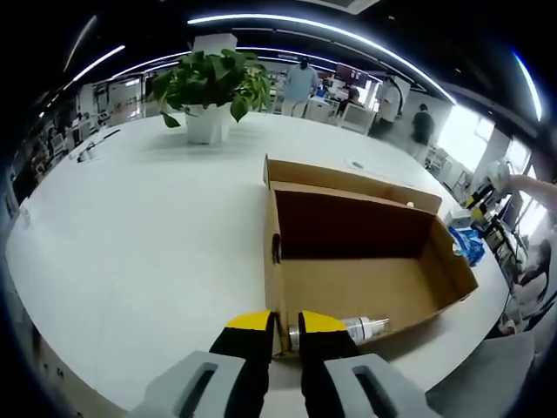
distance camera the spot at (284, 378)
I need it in centimetres. Answer: 13.7 cm
For this image, determine the depth of the spot at (223, 264). I need it in centimetres. Answer: 21.9 cm
which of the spot at (323, 91) and the spot at (251, 167) does the camera see from farther away Answer: the spot at (323, 91)
Of the spot at (249, 202) and the spot at (302, 79), which sits deeper in the scene? Answer: the spot at (302, 79)
What's the depth of the spot at (407, 143) in this frame in centimetres? Answer: 252.3 cm
Between the spot at (407, 143) and the spot at (323, 91), how far is it in centimetres? Answer: 284.8 cm
